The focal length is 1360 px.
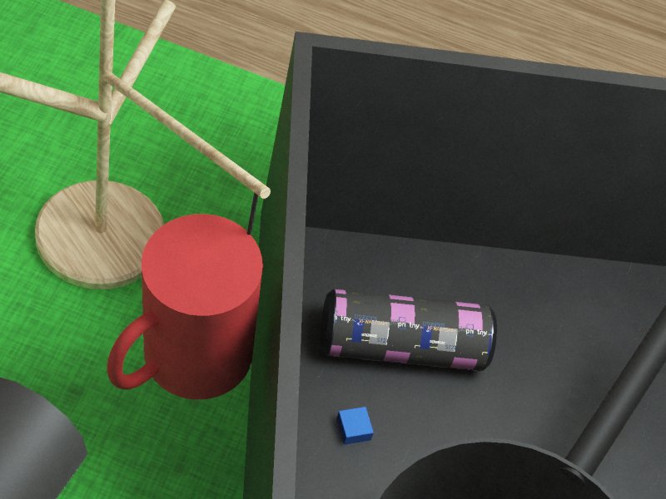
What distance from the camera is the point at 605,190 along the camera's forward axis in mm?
1115

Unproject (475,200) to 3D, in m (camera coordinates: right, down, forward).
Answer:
(0.118, -0.040, 1.130)

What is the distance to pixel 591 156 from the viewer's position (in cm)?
108.1

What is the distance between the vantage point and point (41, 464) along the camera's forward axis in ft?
1.708

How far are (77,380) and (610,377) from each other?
16.99 inches

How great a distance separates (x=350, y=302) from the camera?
1.061m

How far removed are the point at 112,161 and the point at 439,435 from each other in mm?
368

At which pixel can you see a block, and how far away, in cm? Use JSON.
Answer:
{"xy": [355, 425], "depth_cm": 104.4}

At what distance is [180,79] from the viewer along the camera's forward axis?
1.242 m

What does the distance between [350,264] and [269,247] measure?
0.143 meters

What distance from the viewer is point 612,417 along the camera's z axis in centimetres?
95.3

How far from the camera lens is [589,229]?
115.8cm

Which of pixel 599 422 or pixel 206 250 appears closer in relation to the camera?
pixel 206 250

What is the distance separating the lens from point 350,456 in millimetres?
1043

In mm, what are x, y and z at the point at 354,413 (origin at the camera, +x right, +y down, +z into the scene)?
(16, 127, 1050)

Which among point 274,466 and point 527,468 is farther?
point 527,468

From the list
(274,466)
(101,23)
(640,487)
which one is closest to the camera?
(274,466)

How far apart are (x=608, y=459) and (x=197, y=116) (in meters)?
0.465
